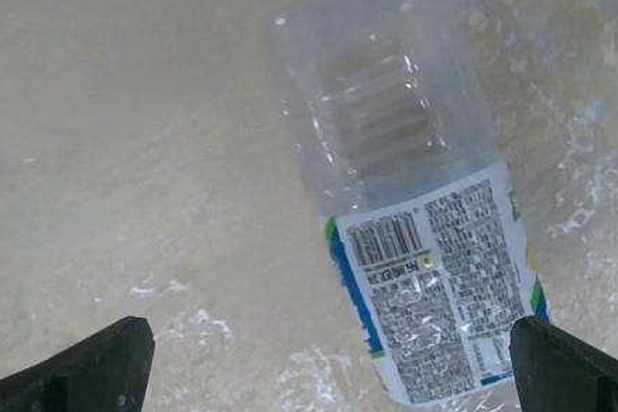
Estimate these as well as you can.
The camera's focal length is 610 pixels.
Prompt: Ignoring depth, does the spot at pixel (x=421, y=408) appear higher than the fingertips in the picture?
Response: no

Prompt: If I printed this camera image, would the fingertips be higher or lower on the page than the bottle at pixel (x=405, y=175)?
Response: lower

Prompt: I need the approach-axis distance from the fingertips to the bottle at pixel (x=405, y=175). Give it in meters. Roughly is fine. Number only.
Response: 0.06

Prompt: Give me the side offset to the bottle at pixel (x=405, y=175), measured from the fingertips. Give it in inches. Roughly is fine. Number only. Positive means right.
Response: +1

